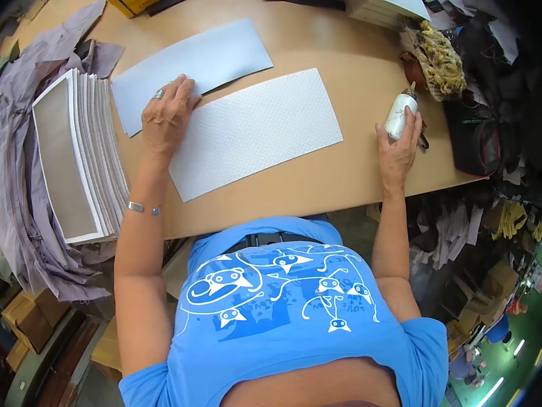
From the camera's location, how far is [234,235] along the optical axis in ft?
1.014

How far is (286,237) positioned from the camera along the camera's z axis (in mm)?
303

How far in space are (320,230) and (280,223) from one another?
0.251ft

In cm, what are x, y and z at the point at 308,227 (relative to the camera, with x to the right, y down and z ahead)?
(6.0, 3.7, 32.9)

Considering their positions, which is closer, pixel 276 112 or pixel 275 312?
pixel 275 312

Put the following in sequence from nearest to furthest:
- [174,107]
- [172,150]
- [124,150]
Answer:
[174,107]
[172,150]
[124,150]

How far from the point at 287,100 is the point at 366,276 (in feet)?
0.890

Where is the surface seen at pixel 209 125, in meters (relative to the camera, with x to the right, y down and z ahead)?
(-0.093, -0.121, 0.293)

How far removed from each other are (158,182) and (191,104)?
123 millimetres

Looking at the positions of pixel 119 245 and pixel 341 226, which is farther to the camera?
pixel 341 226

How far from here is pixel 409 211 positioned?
0.796m

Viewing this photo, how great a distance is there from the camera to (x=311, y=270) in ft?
0.685

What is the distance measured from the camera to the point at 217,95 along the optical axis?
0.912ft

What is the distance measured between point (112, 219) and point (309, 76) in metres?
0.387

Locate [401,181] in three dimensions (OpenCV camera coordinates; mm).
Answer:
(214, -38, 289)

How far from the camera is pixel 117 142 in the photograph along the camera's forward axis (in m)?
0.268

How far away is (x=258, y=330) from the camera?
0.163 m

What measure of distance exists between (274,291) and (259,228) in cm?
12.5

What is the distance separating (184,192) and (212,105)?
0.481 feet

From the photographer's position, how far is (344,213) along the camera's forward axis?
1239 millimetres

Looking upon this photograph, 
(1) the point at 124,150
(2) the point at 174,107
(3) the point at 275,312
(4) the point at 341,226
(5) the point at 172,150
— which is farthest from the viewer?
(4) the point at 341,226

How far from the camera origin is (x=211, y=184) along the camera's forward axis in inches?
12.63
